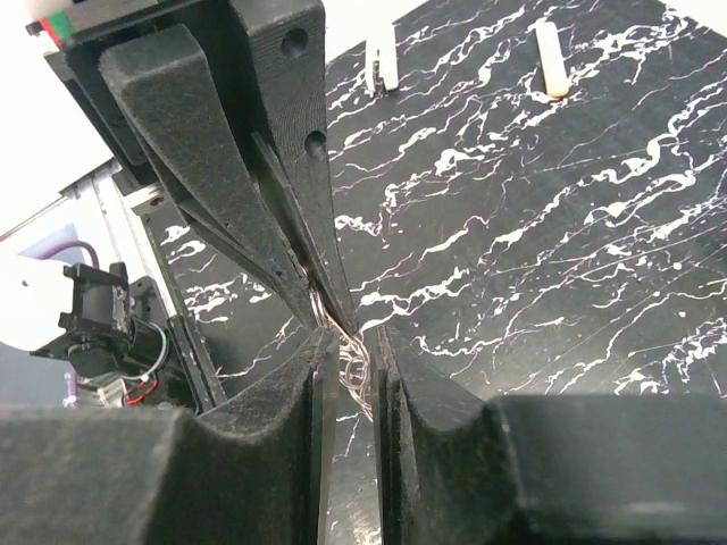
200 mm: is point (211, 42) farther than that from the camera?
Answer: no
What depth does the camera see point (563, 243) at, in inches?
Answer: The depth is 18.0 in.
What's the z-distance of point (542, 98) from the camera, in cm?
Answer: It's about 53.7 cm away.
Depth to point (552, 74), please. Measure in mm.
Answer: Roughly 535 mm.
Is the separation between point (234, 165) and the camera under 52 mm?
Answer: no
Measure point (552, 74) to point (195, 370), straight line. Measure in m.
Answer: It's about 0.540 m.
